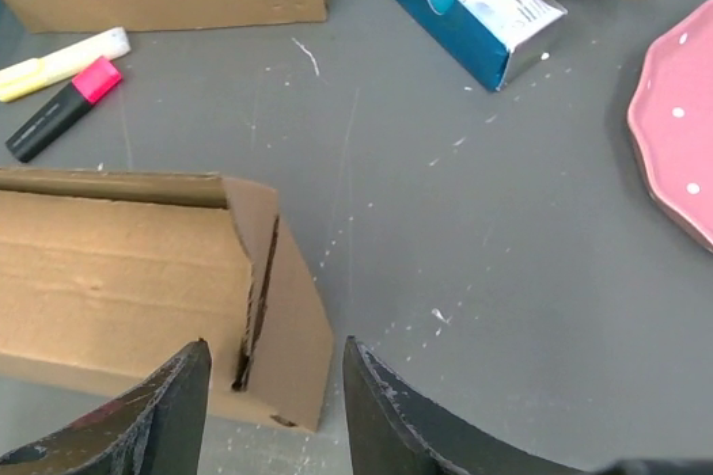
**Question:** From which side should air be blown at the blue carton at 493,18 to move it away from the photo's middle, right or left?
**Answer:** left

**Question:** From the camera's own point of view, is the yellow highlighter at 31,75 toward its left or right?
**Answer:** left

